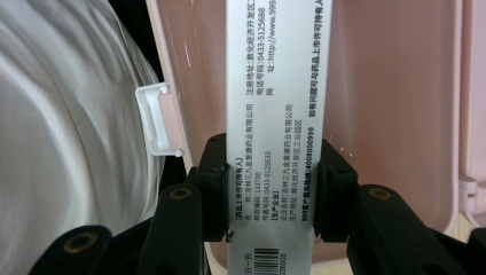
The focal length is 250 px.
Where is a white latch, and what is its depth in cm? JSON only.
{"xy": [149, 94], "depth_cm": 15.7}
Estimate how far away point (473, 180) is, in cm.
14.5
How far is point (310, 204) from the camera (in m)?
0.08
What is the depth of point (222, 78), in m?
0.26
